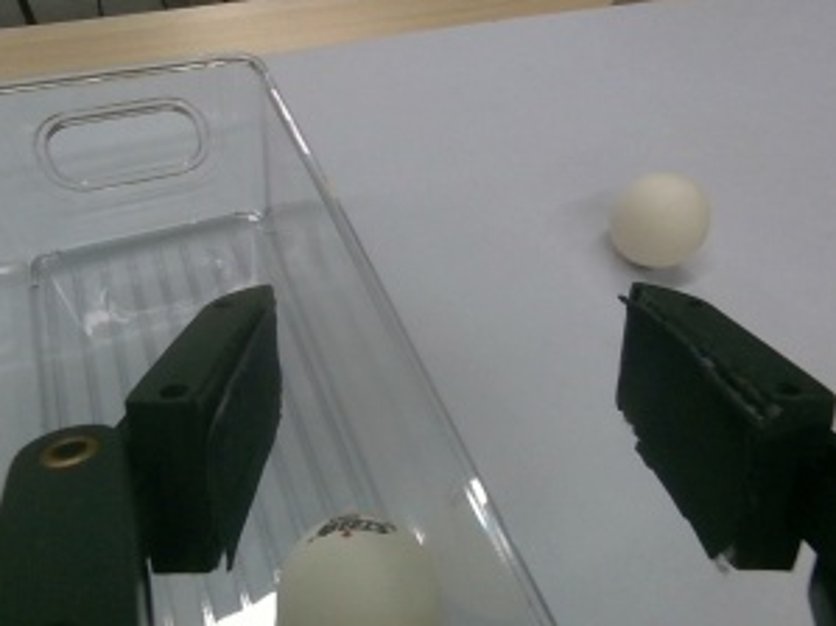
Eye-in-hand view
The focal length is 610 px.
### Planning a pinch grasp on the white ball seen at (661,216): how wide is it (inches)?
1.5in.

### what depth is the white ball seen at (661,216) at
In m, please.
0.242m.

